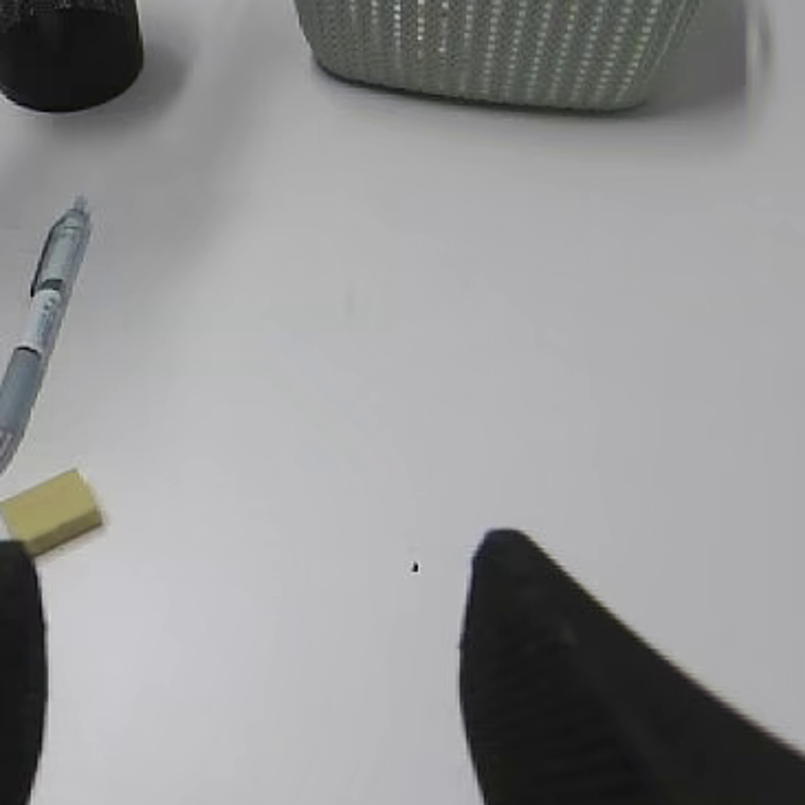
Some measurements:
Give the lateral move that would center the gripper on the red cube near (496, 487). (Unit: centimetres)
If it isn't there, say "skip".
skip
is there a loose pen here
yes
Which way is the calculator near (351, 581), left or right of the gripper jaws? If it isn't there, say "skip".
skip
